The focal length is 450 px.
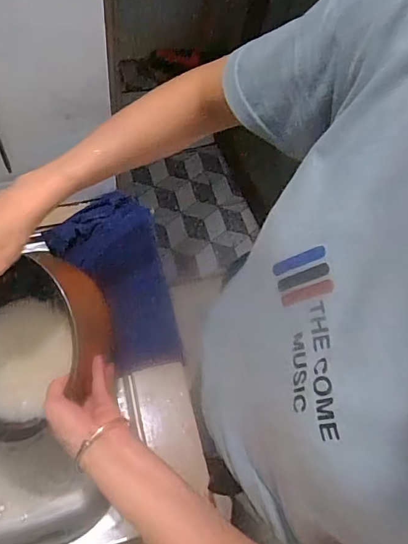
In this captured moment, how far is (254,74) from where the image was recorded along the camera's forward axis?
14.59 inches

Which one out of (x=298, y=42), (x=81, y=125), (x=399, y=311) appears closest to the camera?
(x=399, y=311)

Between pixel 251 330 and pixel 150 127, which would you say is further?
pixel 150 127

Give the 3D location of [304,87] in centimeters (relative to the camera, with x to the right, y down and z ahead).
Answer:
(7.6, -14.1, 33.8)

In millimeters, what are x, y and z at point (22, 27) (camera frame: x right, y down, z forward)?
(-188, -253, 430)

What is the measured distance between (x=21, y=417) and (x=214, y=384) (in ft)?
0.792

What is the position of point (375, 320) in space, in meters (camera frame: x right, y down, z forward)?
(0.087, 0.024, 0.245)

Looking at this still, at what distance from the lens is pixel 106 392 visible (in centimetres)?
49.9

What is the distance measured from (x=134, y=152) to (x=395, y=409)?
330mm

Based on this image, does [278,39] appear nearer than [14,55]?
Yes

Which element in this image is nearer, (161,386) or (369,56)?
(369,56)

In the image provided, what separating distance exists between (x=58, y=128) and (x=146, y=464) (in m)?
0.393

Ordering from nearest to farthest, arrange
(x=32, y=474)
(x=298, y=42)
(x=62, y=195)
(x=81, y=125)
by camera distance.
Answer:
(x=298, y=42) < (x=62, y=195) < (x=81, y=125) < (x=32, y=474)

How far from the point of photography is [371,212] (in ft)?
0.833

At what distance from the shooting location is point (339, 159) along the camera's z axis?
280mm

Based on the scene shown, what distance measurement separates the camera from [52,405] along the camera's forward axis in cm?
45.6

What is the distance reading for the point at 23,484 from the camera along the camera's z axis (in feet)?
2.318

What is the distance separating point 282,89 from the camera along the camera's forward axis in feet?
1.161

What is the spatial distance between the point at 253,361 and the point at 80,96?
1.240ft

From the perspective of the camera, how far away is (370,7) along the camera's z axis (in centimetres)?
26.9

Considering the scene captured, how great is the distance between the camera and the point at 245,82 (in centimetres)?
38.2

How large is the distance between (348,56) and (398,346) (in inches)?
7.29

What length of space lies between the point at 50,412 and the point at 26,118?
13.15 inches
